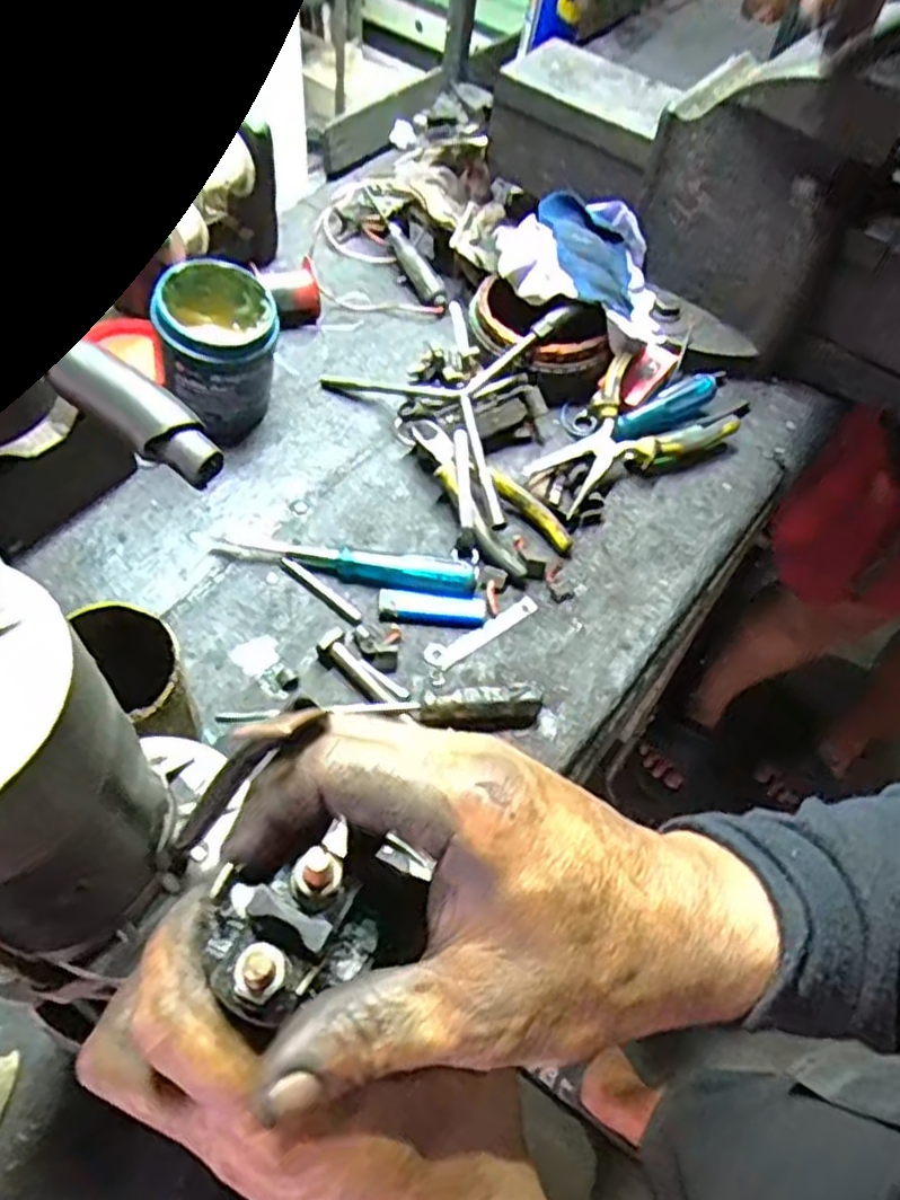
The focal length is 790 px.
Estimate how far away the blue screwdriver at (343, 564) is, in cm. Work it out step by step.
Opposite edges: (213, 549), (477, 581)
True size across the line of sight ≈ 20.0 cm
Size in pixels = sqrt((477 - 213)^2 + (581 - 549)^2) = 266 px
Distance = focal length * true size / size in pixels = 790 * 20.0 / 266 = 59.4 cm
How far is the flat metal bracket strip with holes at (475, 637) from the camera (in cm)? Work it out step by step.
Opposite edges: (427, 662), (538, 606)
True size across the line of sight ≈ 9.3 cm
Size in pixels = sqrt((538 - 427)^2 + (662 - 606)^2) = 124 px
Distance = focal length * true size / size in pixels = 790 * 9.3 / 124 = 59.3 cm
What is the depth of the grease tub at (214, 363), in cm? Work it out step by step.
Opposite edges: (192, 258), (239, 443)
True size across the line of sight ≈ 14.6 cm
Size in pixels = sqrt((239 - 192)^2 + (443 - 258)^2) = 191 px
Distance = focal length * true size / size in pixels = 790 * 14.6 / 191 = 60.4 cm
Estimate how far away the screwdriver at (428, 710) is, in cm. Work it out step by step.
Opposite edges: (218, 715), (538, 715)
True size across the line of sight ≈ 21.6 cm
Size in pixels = 538 - 218 = 320 px
Distance = focal length * true size / size in pixels = 790 * 21.6 / 320 = 53.3 cm
